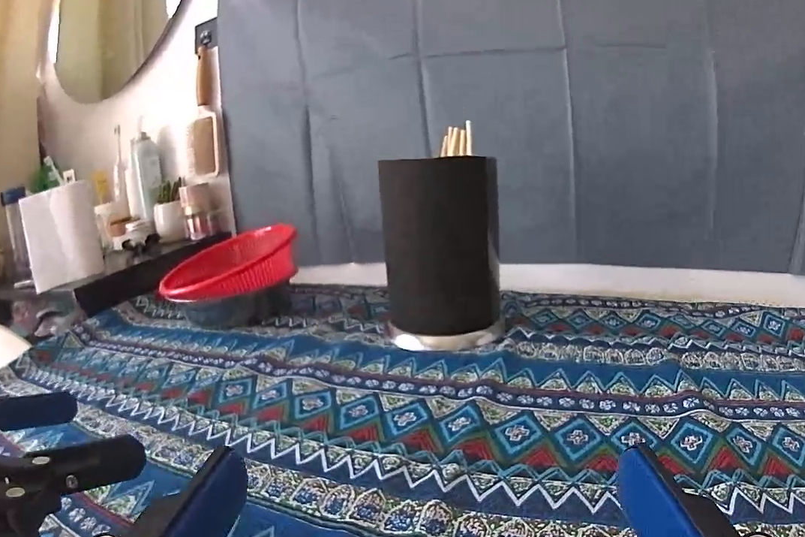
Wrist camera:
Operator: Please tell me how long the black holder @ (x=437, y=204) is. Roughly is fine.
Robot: Roughly 15 cm
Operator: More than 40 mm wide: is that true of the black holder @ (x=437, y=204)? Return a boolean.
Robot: True
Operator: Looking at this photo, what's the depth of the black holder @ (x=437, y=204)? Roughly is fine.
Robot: Roughly 37 cm
